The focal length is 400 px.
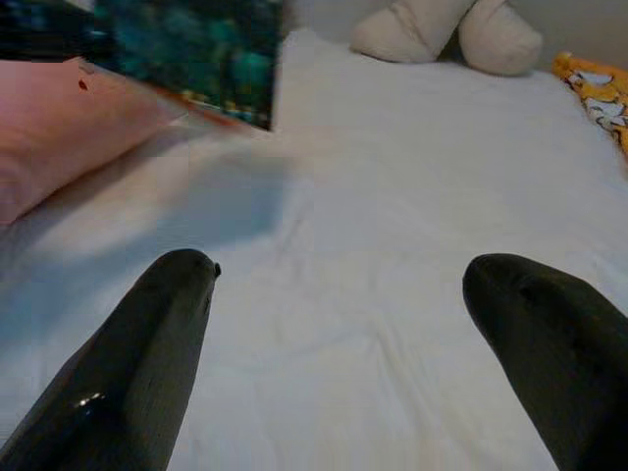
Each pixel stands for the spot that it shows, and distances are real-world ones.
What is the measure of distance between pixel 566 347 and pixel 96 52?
30.6 cm

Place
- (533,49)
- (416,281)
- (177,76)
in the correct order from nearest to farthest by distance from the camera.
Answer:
(177,76), (416,281), (533,49)

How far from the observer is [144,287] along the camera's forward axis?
3.06 inches

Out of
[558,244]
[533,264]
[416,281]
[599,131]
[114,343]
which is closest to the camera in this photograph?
[114,343]

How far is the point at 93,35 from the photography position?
260 millimetres

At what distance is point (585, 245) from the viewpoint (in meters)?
0.422

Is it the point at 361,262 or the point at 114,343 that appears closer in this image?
the point at 114,343

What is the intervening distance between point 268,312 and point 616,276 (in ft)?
1.102

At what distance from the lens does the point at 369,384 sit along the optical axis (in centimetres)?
27.3

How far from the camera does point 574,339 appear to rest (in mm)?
65

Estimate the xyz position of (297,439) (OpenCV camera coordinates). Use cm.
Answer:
(-0.9, 12.7, 24.8)

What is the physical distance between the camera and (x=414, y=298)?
338 mm

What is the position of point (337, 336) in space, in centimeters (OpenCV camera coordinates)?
(1.9, 7.8, 30.3)

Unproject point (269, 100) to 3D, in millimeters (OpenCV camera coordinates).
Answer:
(-33, -105, 315)

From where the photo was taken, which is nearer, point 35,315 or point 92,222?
point 35,315

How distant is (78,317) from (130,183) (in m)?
0.187

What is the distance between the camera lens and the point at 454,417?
25.8cm

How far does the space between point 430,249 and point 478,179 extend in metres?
0.191

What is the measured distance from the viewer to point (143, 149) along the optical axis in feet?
1.681

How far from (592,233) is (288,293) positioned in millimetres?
352

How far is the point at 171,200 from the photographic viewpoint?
427mm

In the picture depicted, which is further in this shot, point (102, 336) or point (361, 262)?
point (361, 262)

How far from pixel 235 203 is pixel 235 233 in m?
0.051
